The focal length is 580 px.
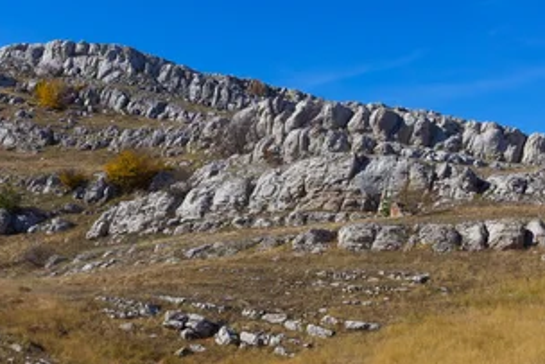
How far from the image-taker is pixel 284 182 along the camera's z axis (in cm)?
5448

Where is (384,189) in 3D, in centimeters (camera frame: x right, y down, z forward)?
(991, 67, 5023)

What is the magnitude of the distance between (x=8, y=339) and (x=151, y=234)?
28.7 metres

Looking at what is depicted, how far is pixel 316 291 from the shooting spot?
28.8 meters

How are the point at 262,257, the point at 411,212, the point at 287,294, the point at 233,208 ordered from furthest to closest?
the point at 233,208
the point at 411,212
the point at 262,257
the point at 287,294

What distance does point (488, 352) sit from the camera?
19599mm

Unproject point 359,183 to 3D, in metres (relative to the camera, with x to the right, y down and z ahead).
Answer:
(7.78, 0.21, 50.95)

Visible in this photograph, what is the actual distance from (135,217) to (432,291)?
1360 inches

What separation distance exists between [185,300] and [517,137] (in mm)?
59660

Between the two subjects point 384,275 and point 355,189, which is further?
point 355,189

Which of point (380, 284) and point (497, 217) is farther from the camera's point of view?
point (497, 217)

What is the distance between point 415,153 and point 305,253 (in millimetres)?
29160

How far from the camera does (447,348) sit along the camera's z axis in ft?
67.4

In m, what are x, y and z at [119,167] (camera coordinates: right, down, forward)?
(-16.64, -1.34, 66.15)

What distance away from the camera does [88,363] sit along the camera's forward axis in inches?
866

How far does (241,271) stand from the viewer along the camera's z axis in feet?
109

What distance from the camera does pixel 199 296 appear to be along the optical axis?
28.3m

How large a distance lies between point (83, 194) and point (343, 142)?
2914 centimetres

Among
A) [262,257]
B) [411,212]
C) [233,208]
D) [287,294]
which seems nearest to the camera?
[287,294]

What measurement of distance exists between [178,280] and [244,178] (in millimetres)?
26108

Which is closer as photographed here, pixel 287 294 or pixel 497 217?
pixel 287 294

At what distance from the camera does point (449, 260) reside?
32.8 metres

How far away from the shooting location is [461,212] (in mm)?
42800
